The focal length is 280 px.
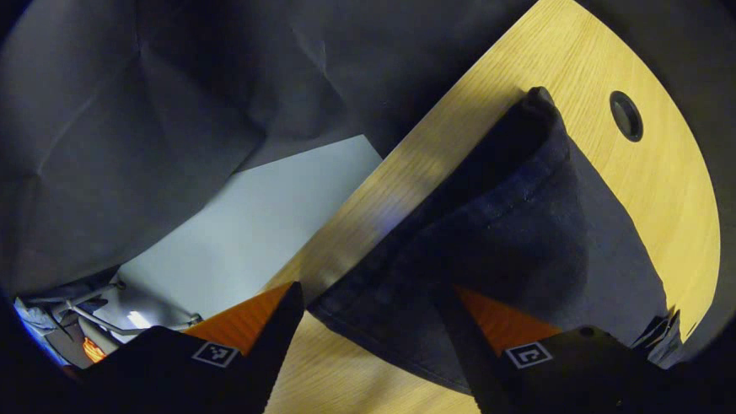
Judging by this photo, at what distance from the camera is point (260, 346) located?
0.270 feet

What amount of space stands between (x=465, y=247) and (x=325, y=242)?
0.078 metres

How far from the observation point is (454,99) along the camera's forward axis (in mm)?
136

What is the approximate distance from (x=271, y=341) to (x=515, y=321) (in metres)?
0.100

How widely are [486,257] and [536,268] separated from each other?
0.114 ft

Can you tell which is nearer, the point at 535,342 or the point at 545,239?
the point at 535,342

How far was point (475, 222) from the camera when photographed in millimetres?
139

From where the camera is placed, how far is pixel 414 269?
144 mm

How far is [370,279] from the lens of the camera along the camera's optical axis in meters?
0.146

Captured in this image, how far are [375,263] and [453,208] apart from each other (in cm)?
5.4

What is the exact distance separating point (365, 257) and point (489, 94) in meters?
0.130

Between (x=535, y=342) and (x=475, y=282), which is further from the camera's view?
(x=475, y=282)

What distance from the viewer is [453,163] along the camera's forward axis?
14.0 centimetres

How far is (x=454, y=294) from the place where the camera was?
0.127 metres

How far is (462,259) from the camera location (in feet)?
0.467

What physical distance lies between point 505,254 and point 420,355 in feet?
0.290

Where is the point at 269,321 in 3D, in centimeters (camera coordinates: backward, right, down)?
(-10.1, -4.2, 5.7)

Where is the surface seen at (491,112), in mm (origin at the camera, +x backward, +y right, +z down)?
(-136, 73, -61)

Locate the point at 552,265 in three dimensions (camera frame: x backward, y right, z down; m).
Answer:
(-0.134, 0.111, 0.045)

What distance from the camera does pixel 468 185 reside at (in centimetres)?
13.8
